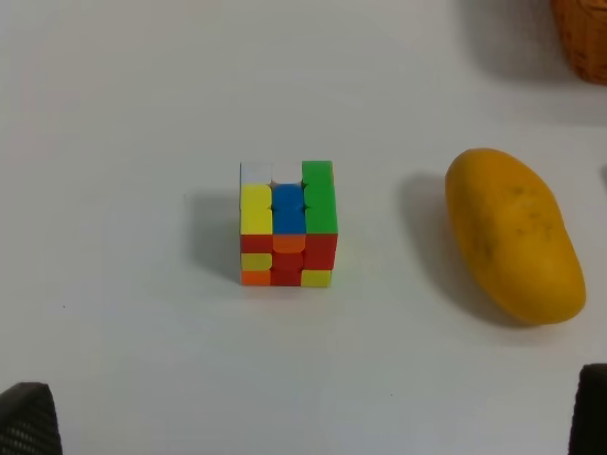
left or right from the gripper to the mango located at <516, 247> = right
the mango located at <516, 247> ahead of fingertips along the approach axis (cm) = 14.0
